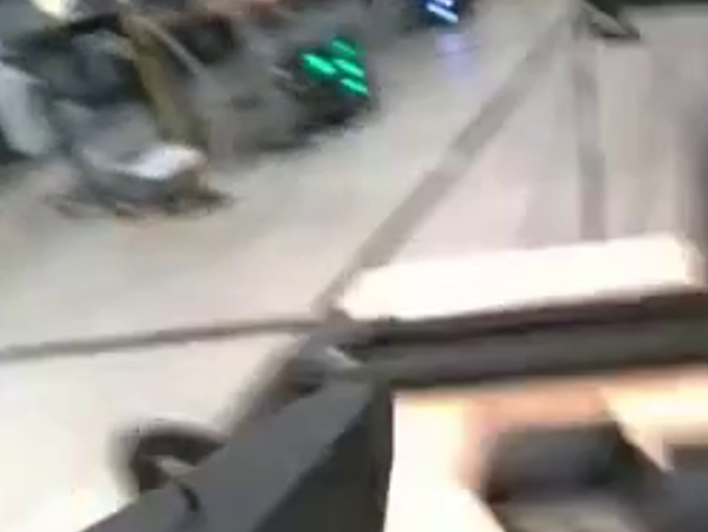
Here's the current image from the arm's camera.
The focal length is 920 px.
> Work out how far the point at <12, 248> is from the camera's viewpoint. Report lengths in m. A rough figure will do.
4.65
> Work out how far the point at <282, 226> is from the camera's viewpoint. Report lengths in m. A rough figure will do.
3.71
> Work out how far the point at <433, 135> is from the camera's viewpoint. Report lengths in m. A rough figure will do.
4.16
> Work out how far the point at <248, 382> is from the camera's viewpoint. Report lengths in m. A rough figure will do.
2.61
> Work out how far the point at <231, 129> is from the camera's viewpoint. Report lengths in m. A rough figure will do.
4.92
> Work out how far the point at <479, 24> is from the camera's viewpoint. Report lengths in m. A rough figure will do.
5.60
